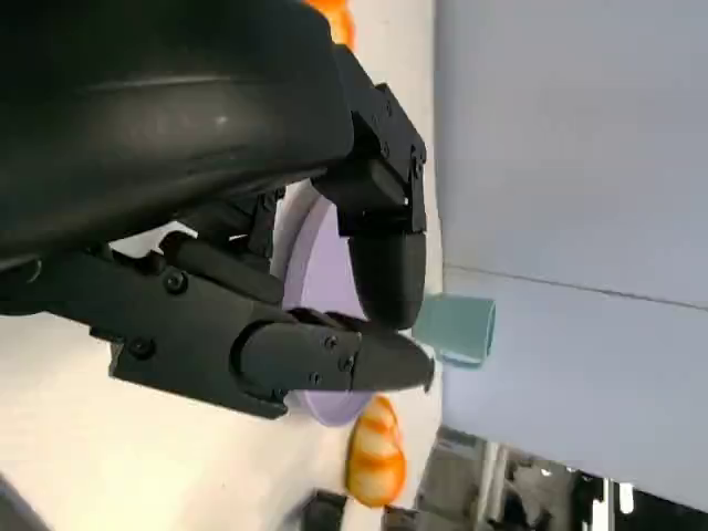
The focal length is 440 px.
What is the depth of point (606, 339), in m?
0.61
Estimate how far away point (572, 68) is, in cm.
48.1
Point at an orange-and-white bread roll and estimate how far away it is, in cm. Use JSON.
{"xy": [377, 459], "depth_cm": 41.3}
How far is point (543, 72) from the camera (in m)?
0.50
